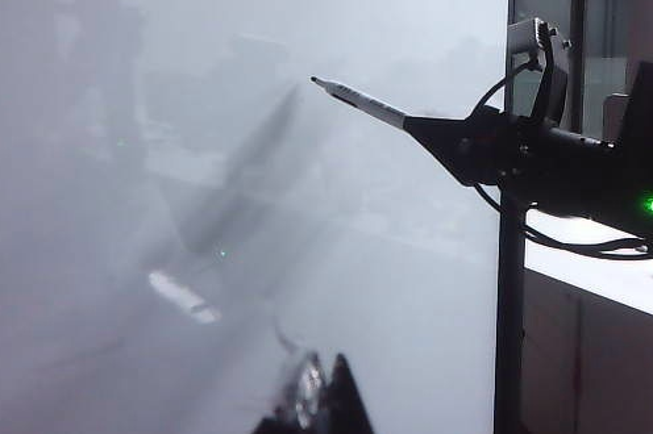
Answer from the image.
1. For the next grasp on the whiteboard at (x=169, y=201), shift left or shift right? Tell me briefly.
Easy: left.
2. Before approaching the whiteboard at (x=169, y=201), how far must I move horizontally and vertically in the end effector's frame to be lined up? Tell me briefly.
Move the gripper 16.5 centimetres left and 19.9 centimetres down.
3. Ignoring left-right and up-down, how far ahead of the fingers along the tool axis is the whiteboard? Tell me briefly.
About 33.1 centimetres.
